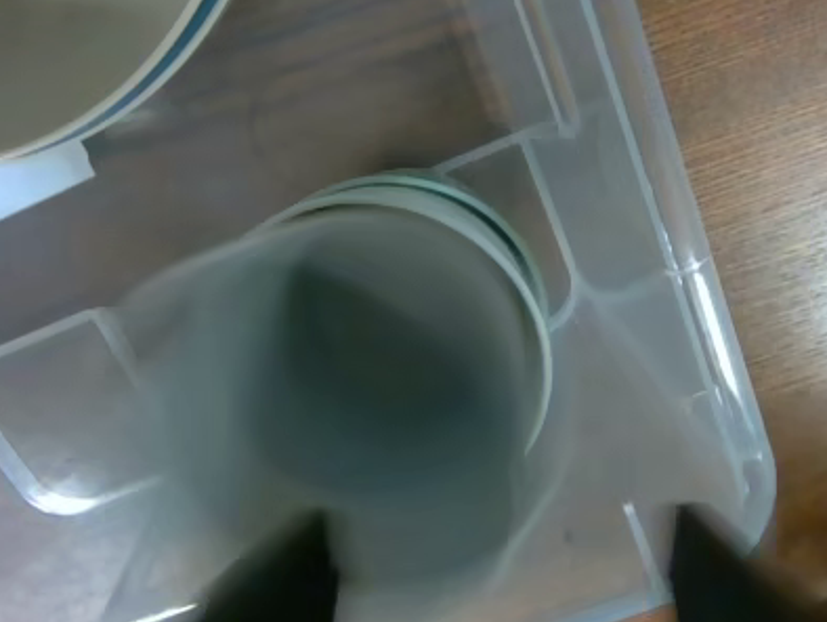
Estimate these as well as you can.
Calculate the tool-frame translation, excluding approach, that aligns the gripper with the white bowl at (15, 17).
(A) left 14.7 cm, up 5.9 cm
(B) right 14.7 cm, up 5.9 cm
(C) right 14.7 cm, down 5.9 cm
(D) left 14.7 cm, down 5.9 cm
(A) left 14.7 cm, up 5.9 cm
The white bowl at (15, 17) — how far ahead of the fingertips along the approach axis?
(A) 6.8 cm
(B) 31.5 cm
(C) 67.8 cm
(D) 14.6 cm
(D) 14.6 cm
